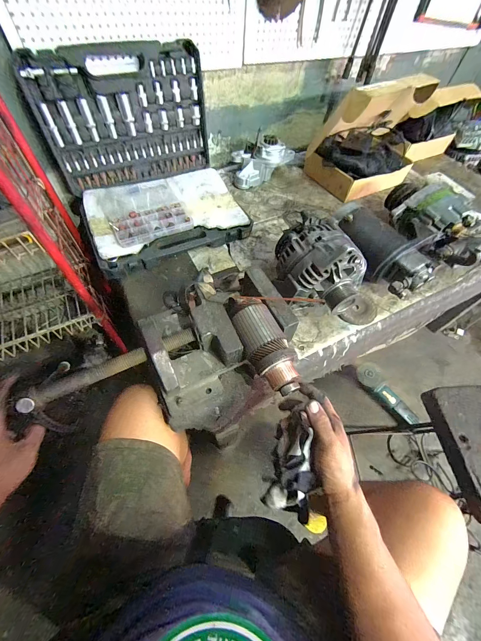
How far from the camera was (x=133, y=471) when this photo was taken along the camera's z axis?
42.0 cm

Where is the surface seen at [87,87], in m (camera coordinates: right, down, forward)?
(-0.330, -0.503, 0.571)

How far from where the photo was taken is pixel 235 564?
440mm

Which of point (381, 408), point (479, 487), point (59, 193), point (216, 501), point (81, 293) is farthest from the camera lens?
point (381, 408)

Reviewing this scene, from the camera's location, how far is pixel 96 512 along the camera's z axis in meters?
0.398

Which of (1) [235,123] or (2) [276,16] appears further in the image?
(1) [235,123]

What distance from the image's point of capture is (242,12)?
2.010ft

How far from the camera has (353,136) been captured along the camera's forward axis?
801mm

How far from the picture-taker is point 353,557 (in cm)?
32.1

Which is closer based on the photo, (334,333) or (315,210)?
(334,333)

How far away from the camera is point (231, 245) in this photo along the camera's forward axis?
66.7cm

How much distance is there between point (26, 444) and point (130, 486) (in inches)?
6.30

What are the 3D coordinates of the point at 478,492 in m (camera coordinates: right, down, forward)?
(0.435, 0.315, 0.483)

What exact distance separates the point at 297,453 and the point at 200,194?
0.644 meters

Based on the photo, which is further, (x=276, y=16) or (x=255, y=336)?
(x=276, y=16)

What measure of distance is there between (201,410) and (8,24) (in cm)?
77.7

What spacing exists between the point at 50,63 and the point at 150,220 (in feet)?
1.085

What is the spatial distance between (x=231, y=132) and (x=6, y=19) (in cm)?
54.5

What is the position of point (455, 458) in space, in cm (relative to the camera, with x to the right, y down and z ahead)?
(42.7, 27.3, 52.4)

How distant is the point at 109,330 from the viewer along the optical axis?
858 millimetres

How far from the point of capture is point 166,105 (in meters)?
0.654

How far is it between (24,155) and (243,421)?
952 millimetres

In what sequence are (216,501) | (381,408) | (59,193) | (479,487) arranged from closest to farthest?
(479,487), (59,193), (216,501), (381,408)
